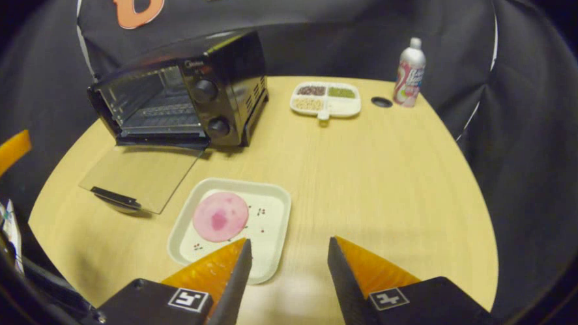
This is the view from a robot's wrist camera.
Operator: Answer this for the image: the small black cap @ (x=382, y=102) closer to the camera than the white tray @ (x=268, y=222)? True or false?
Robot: false
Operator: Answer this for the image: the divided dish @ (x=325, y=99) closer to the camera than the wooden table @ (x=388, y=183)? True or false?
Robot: false
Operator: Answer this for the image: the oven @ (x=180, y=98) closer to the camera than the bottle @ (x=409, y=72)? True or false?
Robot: false
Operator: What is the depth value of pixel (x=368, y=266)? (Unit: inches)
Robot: around 3.9 in
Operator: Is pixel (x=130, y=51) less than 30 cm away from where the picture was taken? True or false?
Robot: false
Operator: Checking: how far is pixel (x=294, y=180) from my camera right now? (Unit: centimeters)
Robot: around 30.6 cm
